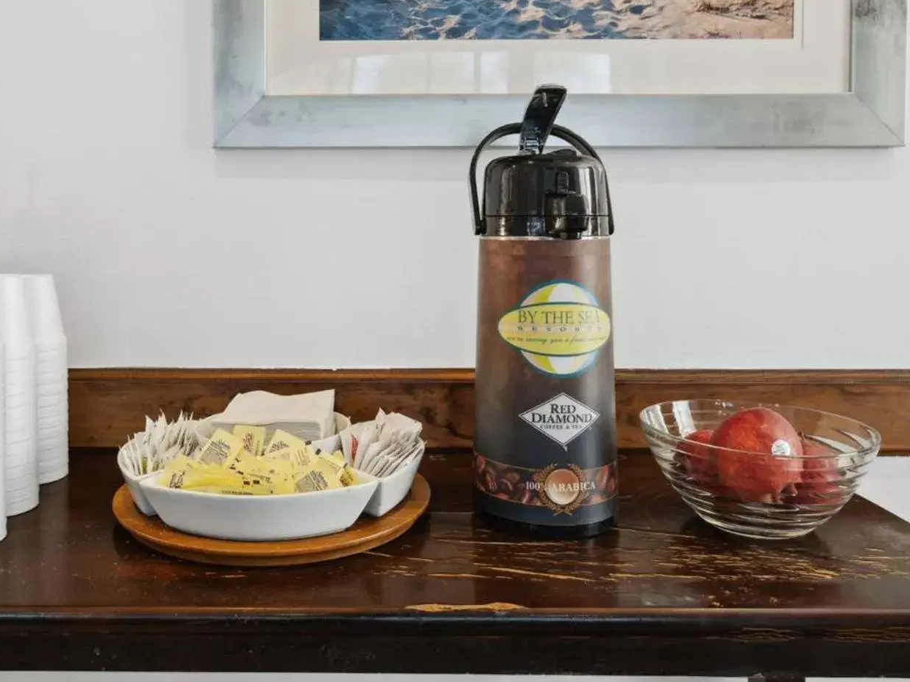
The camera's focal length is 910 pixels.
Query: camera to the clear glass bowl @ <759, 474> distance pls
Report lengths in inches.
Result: That's 30.6 in.
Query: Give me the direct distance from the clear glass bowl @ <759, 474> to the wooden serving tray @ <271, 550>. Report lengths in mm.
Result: Straight line: 420 mm.
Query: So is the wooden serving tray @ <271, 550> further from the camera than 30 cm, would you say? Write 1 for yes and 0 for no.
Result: 1
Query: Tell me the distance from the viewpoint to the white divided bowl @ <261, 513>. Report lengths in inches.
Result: Roughly 29.6 in.
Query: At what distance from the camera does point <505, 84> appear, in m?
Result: Roughly 1.097 m from the viewpoint.
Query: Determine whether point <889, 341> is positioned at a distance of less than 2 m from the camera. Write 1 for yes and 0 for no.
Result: 1
